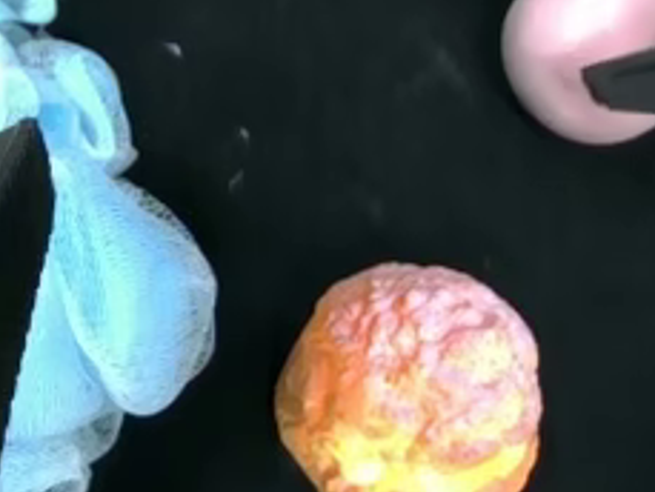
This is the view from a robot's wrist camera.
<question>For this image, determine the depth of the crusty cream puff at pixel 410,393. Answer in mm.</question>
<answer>The picture puts the crusty cream puff at pixel 410,393 at a depth of 242 millimeters.</answer>
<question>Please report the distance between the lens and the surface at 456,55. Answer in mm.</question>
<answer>From where the picture was taken, the surface at 456,55 is about 333 millimeters away.</answer>
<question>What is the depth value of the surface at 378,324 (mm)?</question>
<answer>From the viewpoint of this photo, the surface at 378,324 is 247 millimeters away.</answer>
